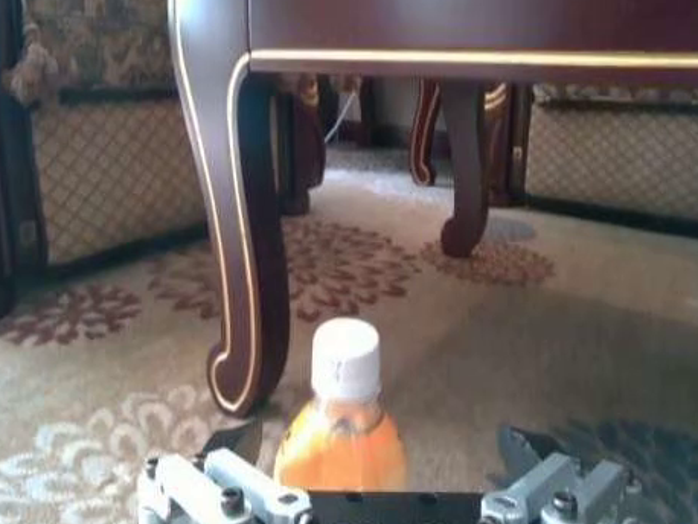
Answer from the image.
the upright white-capped bottle at pixel (340, 427) camera range: 8.6 in
the spot at pixel (672, 273) camera range: 41.3 in
the spot at pixel (640, 413) camera range: 23.7 in
the spot at pixel (60, 354) camera range: 27.5 in
